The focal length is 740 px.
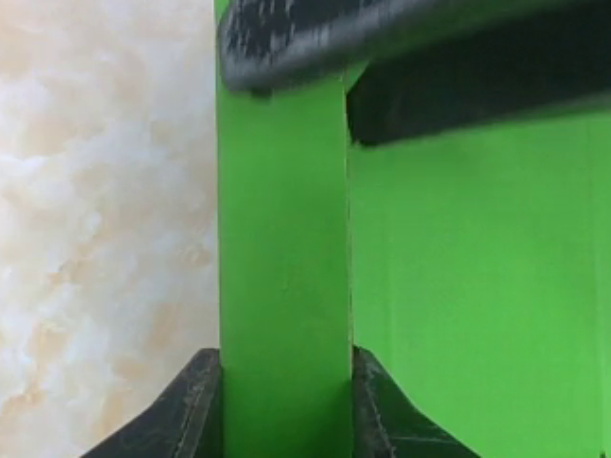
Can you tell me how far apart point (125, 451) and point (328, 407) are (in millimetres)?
42

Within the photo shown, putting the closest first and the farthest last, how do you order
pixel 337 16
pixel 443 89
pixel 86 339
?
pixel 337 16 < pixel 443 89 < pixel 86 339

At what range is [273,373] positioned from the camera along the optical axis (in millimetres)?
123

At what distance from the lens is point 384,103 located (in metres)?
0.154

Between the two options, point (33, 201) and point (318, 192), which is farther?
point (33, 201)

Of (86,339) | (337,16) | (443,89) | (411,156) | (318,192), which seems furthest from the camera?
(86,339)

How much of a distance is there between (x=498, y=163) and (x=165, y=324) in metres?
0.124

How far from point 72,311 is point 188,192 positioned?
0.194ft

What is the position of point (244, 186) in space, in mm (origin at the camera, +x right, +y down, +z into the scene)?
(-10, -7, 125)

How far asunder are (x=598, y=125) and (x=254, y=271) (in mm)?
170

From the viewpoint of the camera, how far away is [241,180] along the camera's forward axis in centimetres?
12.5

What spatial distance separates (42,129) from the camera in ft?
0.895

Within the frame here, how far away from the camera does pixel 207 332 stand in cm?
25.7

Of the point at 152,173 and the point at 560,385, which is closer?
the point at 560,385

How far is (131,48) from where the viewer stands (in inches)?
10.99

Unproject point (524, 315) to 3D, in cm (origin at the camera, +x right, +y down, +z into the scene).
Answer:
(6.9, 2.7, 23.2)

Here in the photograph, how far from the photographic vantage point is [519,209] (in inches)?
9.29

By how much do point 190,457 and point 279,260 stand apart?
1.69 inches

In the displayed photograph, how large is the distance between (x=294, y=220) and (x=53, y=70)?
188 mm

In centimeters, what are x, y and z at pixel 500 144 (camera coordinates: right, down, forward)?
(6.1, -2.6, 23.6)

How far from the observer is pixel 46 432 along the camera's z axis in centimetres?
25.0

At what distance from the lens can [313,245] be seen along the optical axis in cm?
12.4
